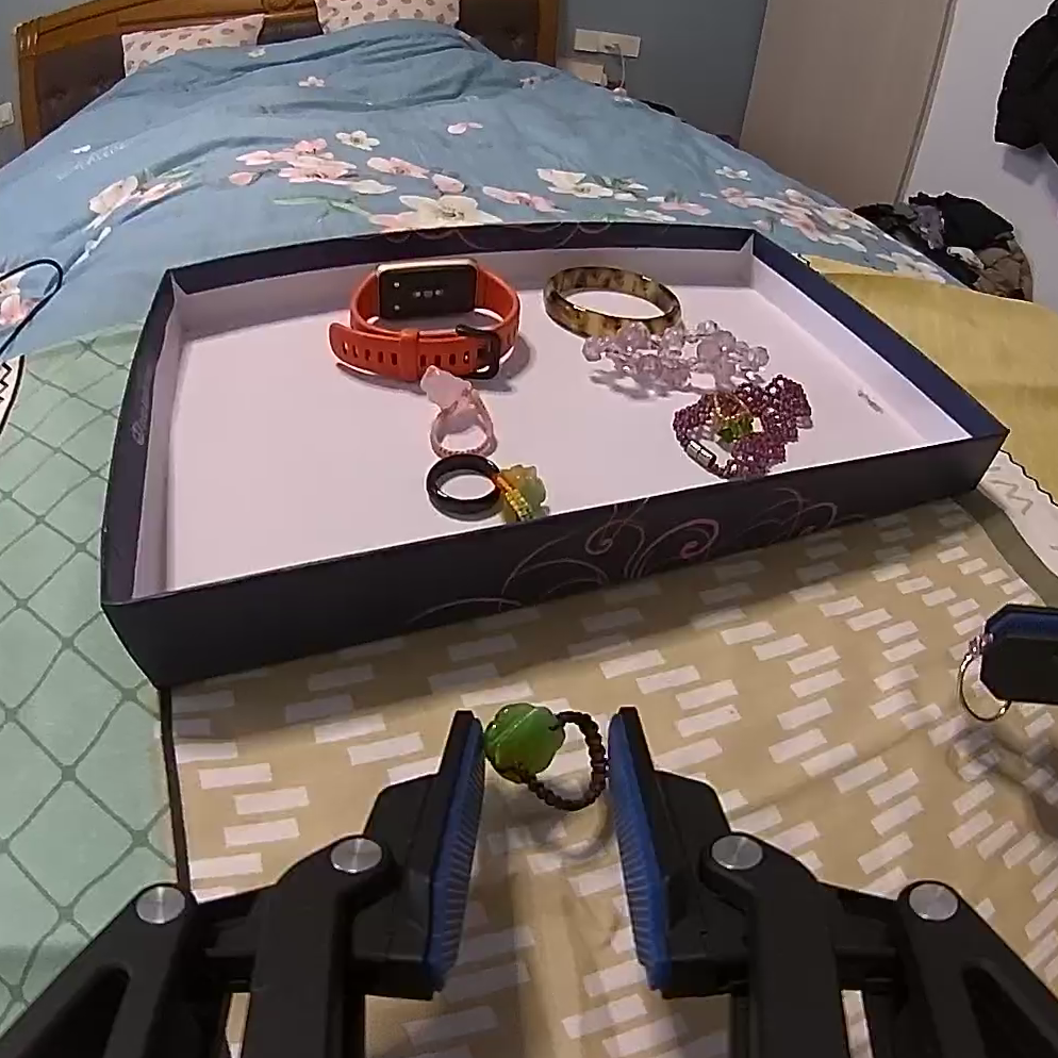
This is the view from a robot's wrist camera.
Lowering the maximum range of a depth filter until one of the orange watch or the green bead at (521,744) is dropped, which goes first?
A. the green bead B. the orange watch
B
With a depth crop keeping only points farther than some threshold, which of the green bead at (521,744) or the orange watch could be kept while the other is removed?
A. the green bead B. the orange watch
B
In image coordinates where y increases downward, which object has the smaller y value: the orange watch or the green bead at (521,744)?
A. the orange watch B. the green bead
A
